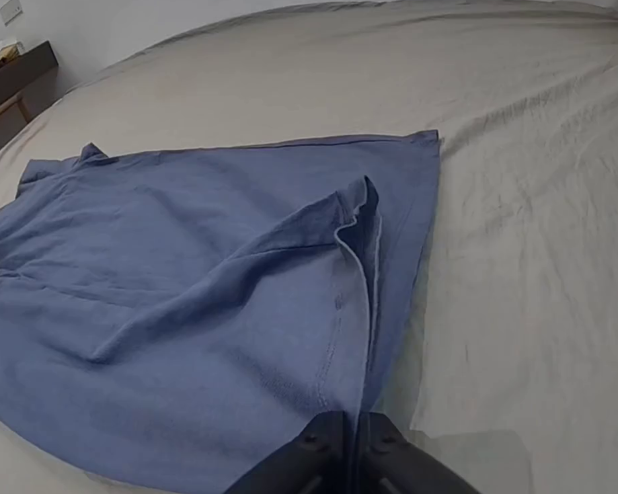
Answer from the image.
Compute the depth of the point at (522, 317) in camera coordinates. Report lengths in mm. Leave out the unit.
205
is the camera less than 380 mm away from the point at (275, 328)
yes
Work out how far the point at (430, 341) is from the camera's viewpoint. Report lengths in mm. Leave out the unit.
212
